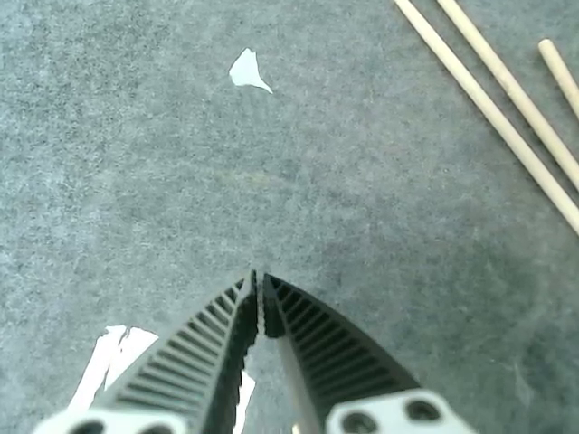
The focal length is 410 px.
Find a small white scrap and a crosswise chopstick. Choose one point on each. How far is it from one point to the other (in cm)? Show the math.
Small white scrap: pixel (244, 72), depth: about 19.9 cm
Crosswise chopstick: pixel (547, 49), depth: about 19.2 cm
Offset across the image: about 14.3 cm
Depth offset = 19.9 - 19.2 = 0.7 cm
Total distance = sqrt(offset across the image^2 + depth offset^2) = sqrt(14.3^2 + 0.7^2) = 14.3 cm
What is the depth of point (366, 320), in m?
0.175
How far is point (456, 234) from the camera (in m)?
0.179
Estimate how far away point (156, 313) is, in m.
0.182
